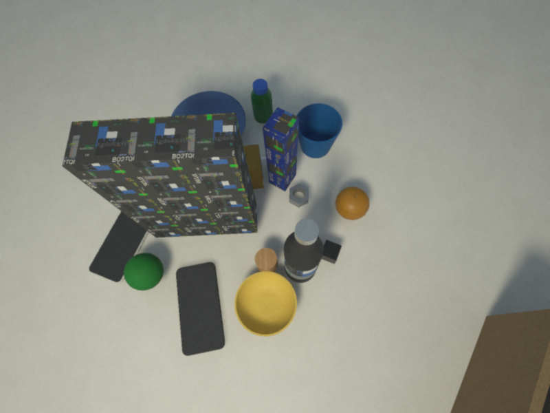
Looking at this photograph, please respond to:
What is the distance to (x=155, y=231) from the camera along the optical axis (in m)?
0.623

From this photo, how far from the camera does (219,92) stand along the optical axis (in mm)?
755

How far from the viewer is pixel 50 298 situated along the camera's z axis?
2.049 ft

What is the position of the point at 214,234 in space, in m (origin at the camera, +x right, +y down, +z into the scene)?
(-0.118, 0.054, 0.654)

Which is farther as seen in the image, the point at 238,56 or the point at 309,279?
the point at 238,56

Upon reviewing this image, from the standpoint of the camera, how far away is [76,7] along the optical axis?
0.908 m

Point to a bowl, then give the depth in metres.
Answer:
(265, 303), 0.603 metres

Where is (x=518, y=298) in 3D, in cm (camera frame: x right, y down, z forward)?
(43.3, 16.3, 59.5)

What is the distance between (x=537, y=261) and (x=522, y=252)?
0.029m

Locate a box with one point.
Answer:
(281, 147)

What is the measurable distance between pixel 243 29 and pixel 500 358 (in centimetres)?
87.1

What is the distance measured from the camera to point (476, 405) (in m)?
0.483

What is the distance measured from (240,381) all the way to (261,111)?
1.699ft

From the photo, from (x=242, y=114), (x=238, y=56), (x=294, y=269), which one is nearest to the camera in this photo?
(x=294, y=269)

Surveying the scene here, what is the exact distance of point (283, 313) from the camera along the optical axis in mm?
592

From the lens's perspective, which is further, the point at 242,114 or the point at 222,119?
the point at 242,114

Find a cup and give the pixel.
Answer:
[318, 129]

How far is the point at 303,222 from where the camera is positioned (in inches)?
16.45

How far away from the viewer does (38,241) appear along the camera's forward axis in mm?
667

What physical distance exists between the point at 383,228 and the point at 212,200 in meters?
0.345
